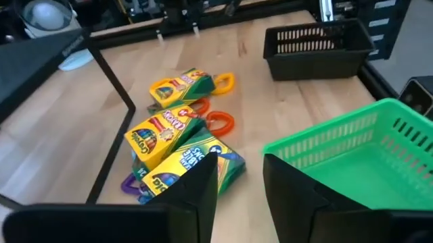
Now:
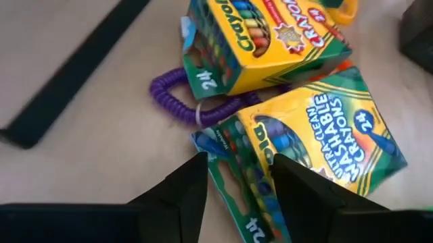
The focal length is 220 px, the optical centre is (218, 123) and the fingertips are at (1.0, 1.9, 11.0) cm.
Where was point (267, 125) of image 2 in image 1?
[160, 177]
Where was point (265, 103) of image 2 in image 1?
[156, 168]
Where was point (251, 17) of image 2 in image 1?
[148, 136]
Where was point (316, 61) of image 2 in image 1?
[183, 136]
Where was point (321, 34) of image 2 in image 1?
[184, 121]
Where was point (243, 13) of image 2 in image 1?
[144, 136]
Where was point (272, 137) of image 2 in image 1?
[164, 181]
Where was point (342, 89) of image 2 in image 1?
[197, 142]
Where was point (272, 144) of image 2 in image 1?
[165, 184]
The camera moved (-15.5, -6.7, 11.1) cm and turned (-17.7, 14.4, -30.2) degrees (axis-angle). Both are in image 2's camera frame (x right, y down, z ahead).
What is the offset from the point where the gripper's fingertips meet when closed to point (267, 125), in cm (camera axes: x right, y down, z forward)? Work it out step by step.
In image 1: (160, 177)
Lens distortion: small
Without the rotation = (160, 177) rotated by (17.7, -14.4, 30.2) degrees = (94, 57)
Parallax in x = 94 - 267 = -173 px
Pixels from centre = 94 - 218 = -124 px
Depth = (focal length * move right - pixels from centre * move ahead) / parallax = (220 * (-15.5) - (-124) * 11.1) / (-173) = (-3410 - (-1376.4)) / (-173) = -2033.6 / (-173) = 11.8 cm
Right of the camera = (x - centre x) * depth / focal length = (267 - 218) * 11.8 / 220 = 2.6 cm
Down from the camera = (y - centre y) * depth / focal length = (125 - 123) * 11.8 / 220 = 0.1 cm
From the fingertips = (right, down, depth) - fingertips = (2.6, 0.1, 11.8) - (1.0, 1.9, 11.0) = (1.6, -1.8, 0.8) cm
Between the fingers? maybe
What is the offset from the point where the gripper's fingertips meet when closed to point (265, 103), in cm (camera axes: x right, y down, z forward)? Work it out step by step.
In image 1: (156, 168)
Lens distortion: small
Without the rotation = (156, 168) rotated by (17.7, -14.4, 30.2) degrees = (94, 45)
Parallax in x = 94 - 265 = -171 px
Pixels from centre = 94 - 218 = -124 px
Depth = (focal length * move right - pixels from centre * move ahead) / parallax = (220 * (-15.5) - (-124) * 11.1) / (-171) = (-3410 - (-1376.4)) / (-171) = -2033.6 / (-171) = 11.9 cm
Right of the camera = (x - centre x) * depth / focal length = (265 - 218) * 11.9 / 220 = 2.5 cm
Down from the camera = (y - centre y) * depth / focal length = (103 - 123) * 11.9 / 220 = -1.1 cm
From the fingertips = (right, down, depth) - fingertips = (2.5, -1.1, 11.9) - (1.0, 1.9, 11.0) = (1.5, -3.0, 0.9) cm
Between the fingers? no
